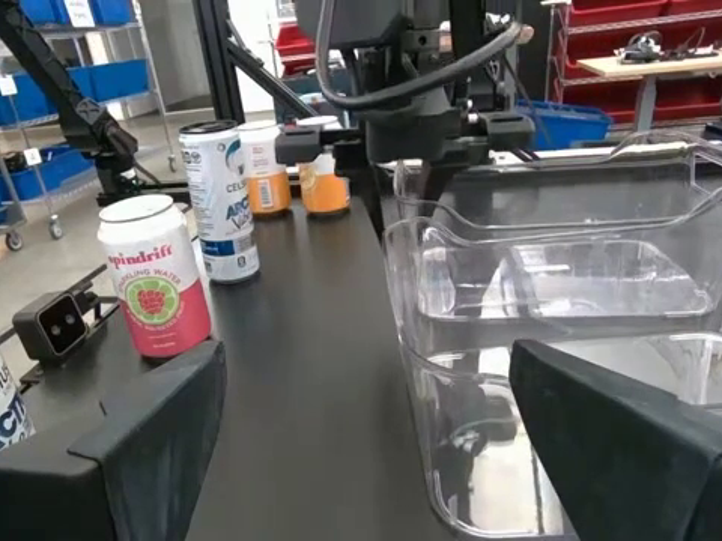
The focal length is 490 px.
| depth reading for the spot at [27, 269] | 2657 mm |
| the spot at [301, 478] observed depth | 276 mm |
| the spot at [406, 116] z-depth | 292 mm |
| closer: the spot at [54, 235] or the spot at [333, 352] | the spot at [333, 352] |
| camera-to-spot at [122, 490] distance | 60 mm |
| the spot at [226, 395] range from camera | 346 mm |
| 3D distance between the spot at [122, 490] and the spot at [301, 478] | 235 mm |
